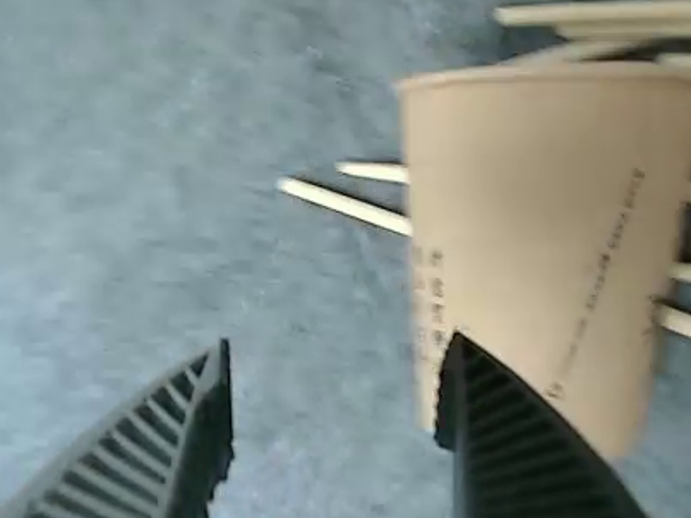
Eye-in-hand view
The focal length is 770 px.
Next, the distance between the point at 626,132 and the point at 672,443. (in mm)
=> 92
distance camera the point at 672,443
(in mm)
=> 216
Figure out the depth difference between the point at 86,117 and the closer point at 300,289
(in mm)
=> 55
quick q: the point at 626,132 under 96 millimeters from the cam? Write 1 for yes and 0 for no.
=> 0
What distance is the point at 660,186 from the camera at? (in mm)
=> 179
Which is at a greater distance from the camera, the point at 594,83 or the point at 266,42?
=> point at 266,42
